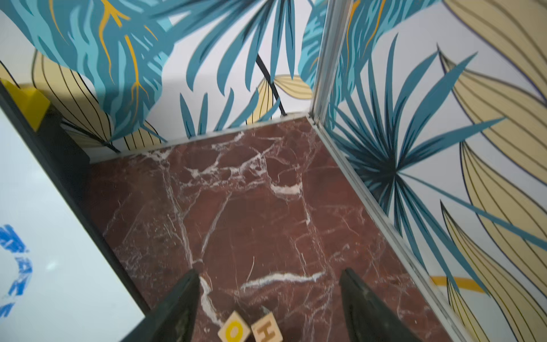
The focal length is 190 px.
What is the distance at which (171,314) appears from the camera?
7.0 cm

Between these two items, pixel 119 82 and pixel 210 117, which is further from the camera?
pixel 210 117

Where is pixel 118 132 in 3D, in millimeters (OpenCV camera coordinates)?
(-347, -75, 443)

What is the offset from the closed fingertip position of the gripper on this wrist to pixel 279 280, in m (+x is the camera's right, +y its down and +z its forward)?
(0.016, 0.111, 0.200)

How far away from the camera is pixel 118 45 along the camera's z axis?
0.340 m

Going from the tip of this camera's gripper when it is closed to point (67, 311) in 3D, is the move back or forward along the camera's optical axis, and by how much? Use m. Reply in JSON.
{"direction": "forward", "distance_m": 0.083}

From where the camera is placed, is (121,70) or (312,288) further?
(121,70)

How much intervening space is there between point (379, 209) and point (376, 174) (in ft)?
0.228

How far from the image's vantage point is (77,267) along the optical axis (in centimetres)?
16.6

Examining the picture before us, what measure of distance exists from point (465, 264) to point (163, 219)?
0.484 m

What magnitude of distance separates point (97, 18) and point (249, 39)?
0.254 m

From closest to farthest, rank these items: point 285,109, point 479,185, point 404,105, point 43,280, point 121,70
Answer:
point 43,280
point 479,185
point 404,105
point 121,70
point 285,109

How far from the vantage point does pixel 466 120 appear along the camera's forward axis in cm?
23.5

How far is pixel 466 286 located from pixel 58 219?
19.35 inches

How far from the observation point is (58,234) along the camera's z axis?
0.151 meters

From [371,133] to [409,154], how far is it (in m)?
0.089

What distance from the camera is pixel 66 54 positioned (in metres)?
0.325

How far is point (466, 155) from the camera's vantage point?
243 mm

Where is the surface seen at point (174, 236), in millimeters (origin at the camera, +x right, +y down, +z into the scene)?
(-164, 112, 334)

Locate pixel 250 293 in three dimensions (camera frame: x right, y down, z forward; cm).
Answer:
(-2.7, 17.4, 28.5)

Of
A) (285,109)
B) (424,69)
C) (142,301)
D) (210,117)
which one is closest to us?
(142,301)

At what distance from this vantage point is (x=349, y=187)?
392mm

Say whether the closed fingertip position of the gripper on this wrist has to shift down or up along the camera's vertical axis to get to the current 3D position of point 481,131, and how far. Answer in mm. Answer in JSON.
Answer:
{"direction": "up", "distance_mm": 90}

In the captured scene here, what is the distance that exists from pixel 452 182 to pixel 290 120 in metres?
0.346

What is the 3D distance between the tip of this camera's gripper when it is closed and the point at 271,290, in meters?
0.227

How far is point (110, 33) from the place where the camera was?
32.6 cm

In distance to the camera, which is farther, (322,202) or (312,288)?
(322,202)
